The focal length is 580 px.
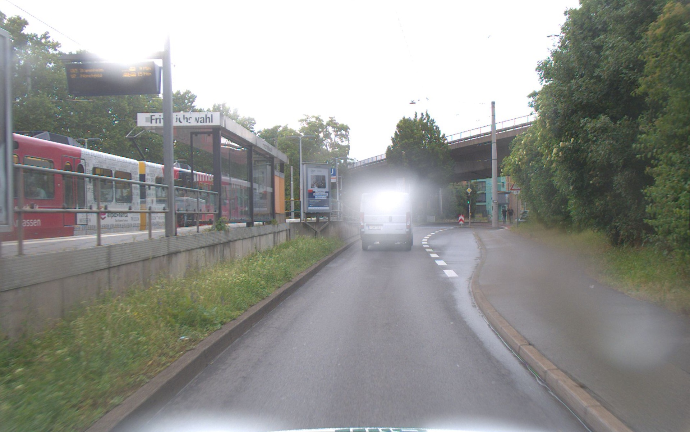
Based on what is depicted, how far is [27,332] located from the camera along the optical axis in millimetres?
5640

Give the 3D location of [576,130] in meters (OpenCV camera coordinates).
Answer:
(5.58, -1.93, 14.35)

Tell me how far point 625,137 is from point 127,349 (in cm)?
1057

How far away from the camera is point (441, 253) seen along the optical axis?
20.8 m

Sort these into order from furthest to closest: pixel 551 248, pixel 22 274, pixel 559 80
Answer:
pixel 551 248 → pixel 559 80 → pixel 22 274

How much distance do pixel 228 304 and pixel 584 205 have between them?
1159 cm

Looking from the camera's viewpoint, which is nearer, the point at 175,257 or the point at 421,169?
the point at 175,257

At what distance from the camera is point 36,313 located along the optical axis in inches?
229

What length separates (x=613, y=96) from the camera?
12808 millimetres

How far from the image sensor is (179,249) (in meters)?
10.6

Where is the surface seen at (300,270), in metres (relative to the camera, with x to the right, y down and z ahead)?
(-1.14, 1.26, 13.34)

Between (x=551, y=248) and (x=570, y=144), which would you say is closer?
(x=570, y=144)

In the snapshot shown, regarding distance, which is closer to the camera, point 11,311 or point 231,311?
point 11,311

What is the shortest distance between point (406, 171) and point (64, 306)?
6354 centimetres

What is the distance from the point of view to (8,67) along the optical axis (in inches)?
219

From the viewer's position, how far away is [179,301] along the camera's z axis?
283 inches

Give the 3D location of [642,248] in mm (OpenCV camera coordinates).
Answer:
(6697, 791, 13309)

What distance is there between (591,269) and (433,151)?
52.6m

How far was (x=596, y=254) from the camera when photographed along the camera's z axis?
48.3 feet

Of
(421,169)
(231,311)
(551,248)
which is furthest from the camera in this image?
(421,169)

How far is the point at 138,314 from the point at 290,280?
564 cm

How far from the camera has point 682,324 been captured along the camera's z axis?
22.9ft

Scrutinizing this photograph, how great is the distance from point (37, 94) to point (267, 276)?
41222mm
